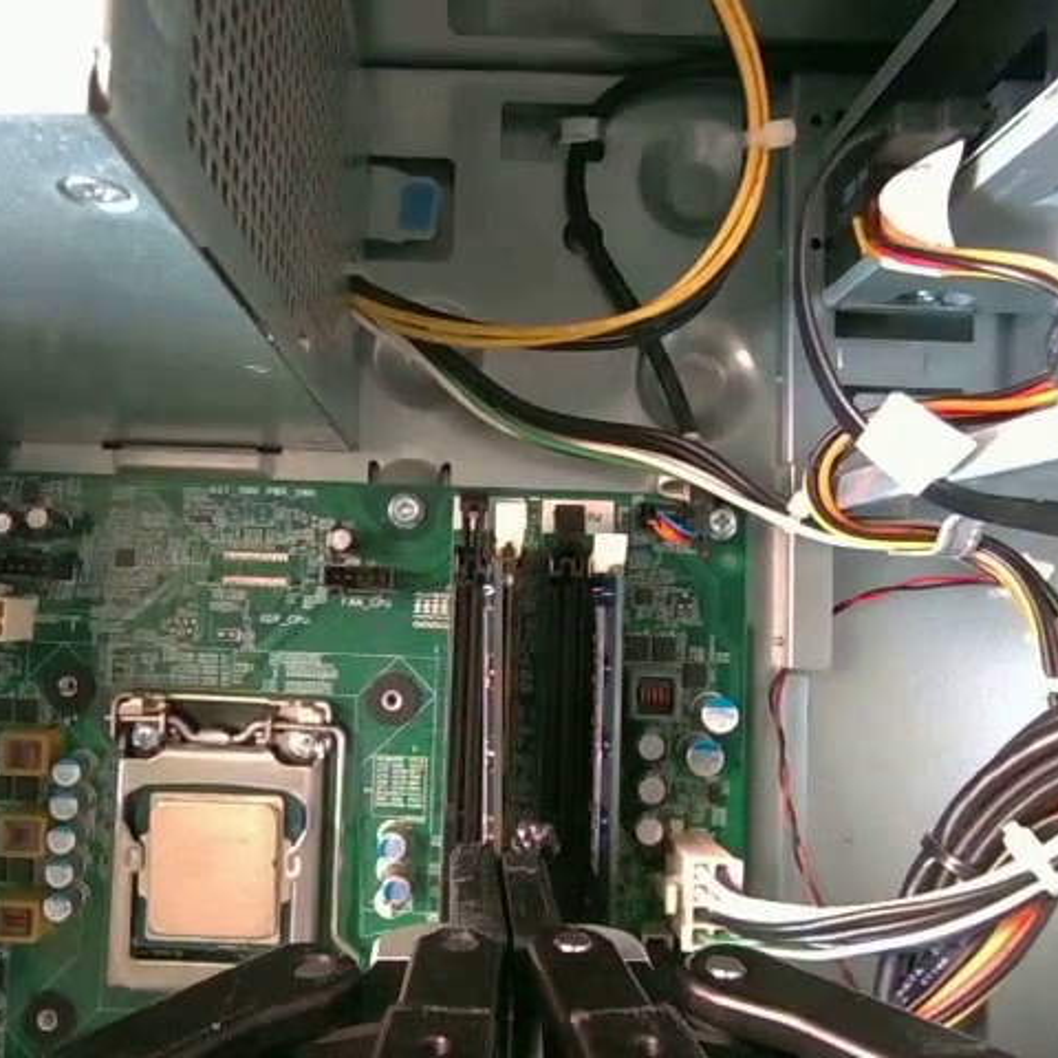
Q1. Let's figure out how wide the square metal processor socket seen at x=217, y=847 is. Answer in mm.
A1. 30 millimetres

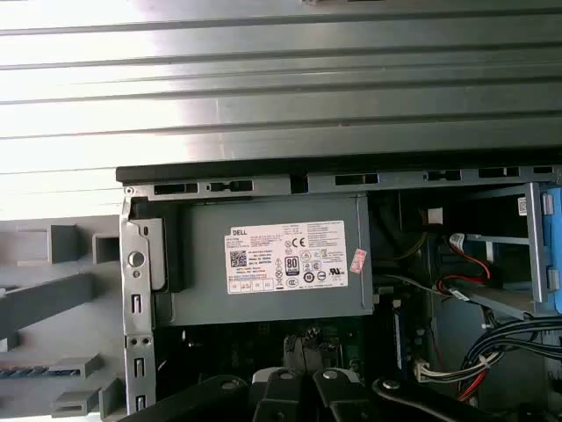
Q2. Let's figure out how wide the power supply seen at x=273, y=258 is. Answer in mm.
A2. 79 millimetres

